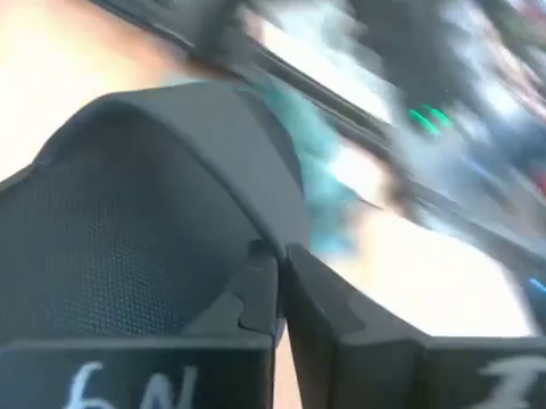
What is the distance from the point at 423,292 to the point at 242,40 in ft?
1.348

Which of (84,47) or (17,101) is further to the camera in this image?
(84,47)

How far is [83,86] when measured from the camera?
0.324 meters

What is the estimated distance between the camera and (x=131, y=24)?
15.85 inches

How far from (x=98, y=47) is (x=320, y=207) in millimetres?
278

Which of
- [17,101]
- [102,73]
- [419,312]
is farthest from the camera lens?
[419,312]

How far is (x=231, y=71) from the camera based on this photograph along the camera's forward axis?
46.6 centimetres

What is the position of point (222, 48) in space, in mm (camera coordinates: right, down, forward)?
(-62, -190, 445)

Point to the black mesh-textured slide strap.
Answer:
(146,228)

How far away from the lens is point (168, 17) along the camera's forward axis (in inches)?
16.43

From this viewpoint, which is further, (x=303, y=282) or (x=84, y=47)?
(x=84, y=47)

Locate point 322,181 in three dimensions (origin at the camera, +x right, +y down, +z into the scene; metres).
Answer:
(0.052, -0.025, 0.405)

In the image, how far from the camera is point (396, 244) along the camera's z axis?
53.4 cm

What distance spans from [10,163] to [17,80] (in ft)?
0.264

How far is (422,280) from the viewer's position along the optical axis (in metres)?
0.534

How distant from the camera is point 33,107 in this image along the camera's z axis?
0.936ft

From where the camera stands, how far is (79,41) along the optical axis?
345mm

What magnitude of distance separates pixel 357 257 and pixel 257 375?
1.466ft
